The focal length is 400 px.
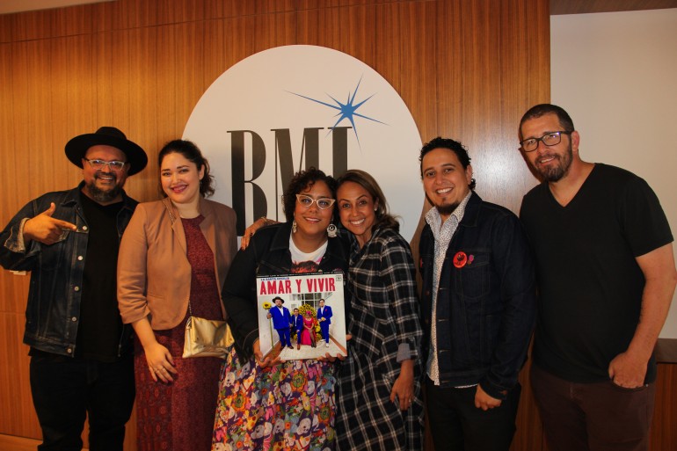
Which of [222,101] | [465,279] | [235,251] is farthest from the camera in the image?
[222,101]

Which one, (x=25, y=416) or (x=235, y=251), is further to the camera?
(x=25, y=416)

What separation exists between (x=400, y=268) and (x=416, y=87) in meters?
1.33

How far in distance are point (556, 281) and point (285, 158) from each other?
1.83m

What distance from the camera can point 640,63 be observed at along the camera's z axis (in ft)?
9.80

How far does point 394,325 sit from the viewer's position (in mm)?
1930

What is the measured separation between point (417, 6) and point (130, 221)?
2207 mm

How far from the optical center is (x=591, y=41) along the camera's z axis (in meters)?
3.02

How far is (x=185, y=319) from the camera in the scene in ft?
6.90

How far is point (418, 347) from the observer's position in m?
1.90

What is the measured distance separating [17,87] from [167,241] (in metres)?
2.39

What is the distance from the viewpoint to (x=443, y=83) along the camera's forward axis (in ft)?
8.54

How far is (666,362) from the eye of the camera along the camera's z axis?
2.44m

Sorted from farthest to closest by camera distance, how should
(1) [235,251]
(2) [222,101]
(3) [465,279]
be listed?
(2) [222,101]
(1) [235,251]
(3) [465,279]

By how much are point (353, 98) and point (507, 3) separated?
113 centimetres

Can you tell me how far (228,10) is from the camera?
2.84m

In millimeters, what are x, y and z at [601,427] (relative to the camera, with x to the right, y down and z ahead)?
(1168, 897, 1774)

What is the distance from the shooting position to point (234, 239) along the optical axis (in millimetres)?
2377

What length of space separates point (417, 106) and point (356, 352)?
1.61 meters

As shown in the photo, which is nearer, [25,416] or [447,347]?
[447,347]

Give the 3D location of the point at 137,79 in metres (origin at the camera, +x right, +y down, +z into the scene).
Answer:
(-1.52, -1.10, 3.02)

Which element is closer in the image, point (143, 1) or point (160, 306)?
point (160, 306)

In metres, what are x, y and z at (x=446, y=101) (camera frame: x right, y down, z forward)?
(0.70, -0.81, 2.61)
